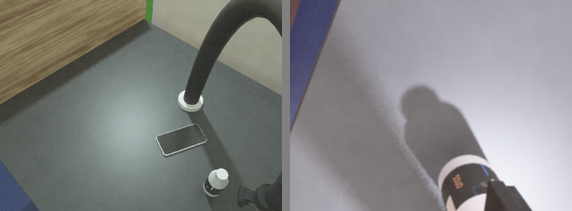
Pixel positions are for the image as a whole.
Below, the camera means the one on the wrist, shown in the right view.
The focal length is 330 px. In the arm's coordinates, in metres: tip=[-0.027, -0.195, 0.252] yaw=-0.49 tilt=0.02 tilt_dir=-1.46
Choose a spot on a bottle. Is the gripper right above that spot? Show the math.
Bottle: at (466, 200)
Where the gripper would land: (383, 94)
Offset right in the picture ≈ 0.059 m
Offset up in the picture ≈ -0.058 m
Picture right, in the arm's axes = (cos(yaw), sin(yaw)) = (cos(-0.49), sin(-0.49)) = (0.882, -0.471)
Picture up, in the arm's axes = (-sin(yaw), cos(yaw)) = (0.471, 0.882)
Move = offset right * picture right + offset up * picture up = 0.059 * (0.882, -0.471) + (-0.058) * (0.471, 0.882) = (0.025, -0.079) m
New position = tip + move = (-0.027, -0.195) + (0.025, -0.079) = (-0.002, -0.274) m
Length of the move = sqrt(0.025^2 + (-0.079)^2) = 0.083 m
Lined up (within 0.02 m)? 0.083 >= 0.02, so no
